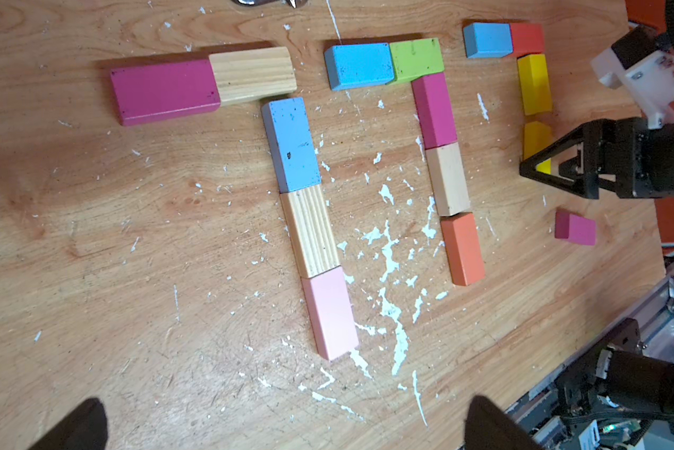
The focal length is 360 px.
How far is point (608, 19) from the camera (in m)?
0.499
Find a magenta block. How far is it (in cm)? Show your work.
Location: (161, 91)
Endpoints: (116, 98), (215, 81)
Size in pixels = √((215 − 116)² + (98 − 81)²) = 100 px
Actual size ≈ 5.9 cm
Distance from the camera = focal length × actual size / size in pixels = 360 × 5.9 / 100 = 21.2 cm
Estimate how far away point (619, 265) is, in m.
0.489
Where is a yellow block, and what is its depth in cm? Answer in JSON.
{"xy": [532, 71], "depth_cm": 39.4}
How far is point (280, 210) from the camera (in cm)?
26.3
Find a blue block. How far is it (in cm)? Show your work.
Location: (296, 164)
Endpoints: (270, 149), (311, 139)
Size in pixels = √((311 − 270)² + (149 − 139)²) = 42 px
Actual size ≈ 3.1 cm
Distance from the camera = focal length × actual size / size in pixels = 360 × 3.1 / 42 = 26.6 cm
